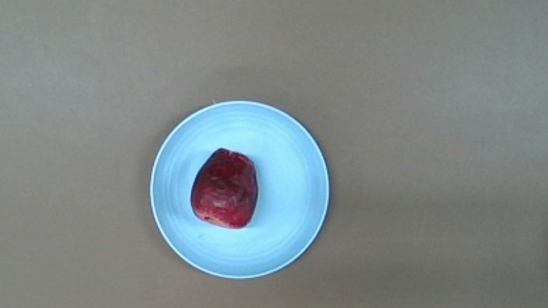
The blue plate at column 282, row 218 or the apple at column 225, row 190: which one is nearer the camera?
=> The apple.
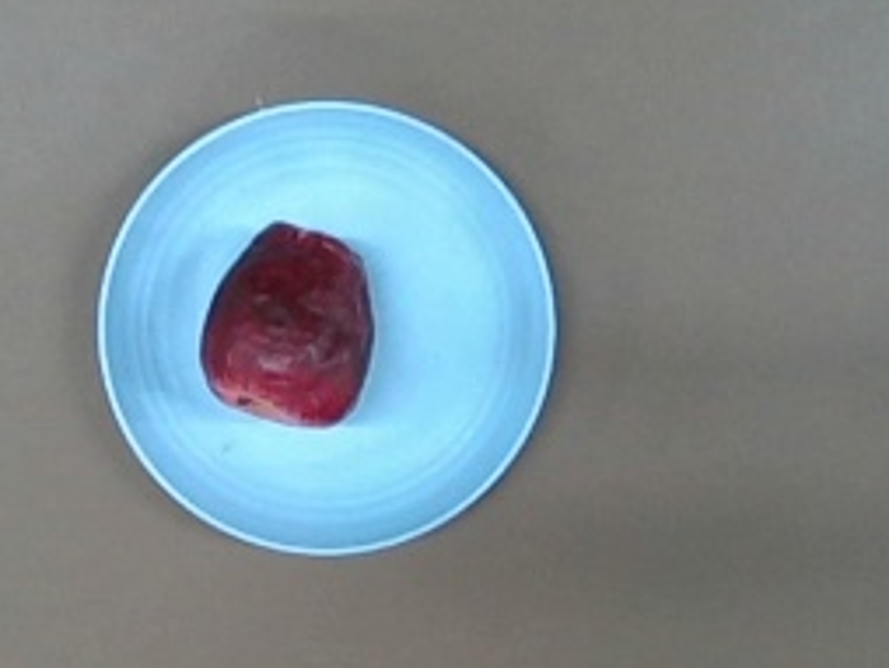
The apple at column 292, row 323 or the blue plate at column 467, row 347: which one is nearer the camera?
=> The apple.
